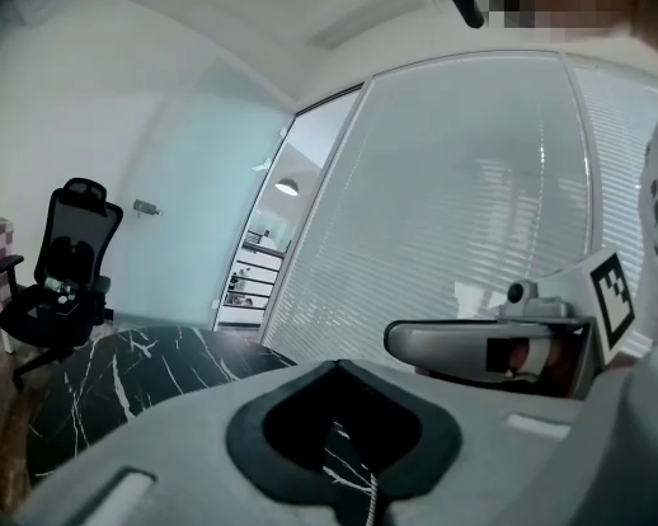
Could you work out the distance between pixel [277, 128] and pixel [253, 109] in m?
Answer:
0.3 m.
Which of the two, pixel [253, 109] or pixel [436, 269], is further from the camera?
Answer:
Pixel [253, 109].
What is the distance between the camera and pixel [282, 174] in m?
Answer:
2.3 m.
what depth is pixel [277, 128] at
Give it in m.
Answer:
1.6 m.
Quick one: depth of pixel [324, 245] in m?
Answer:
0.9 m.
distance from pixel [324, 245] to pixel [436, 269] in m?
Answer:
0.5 m.
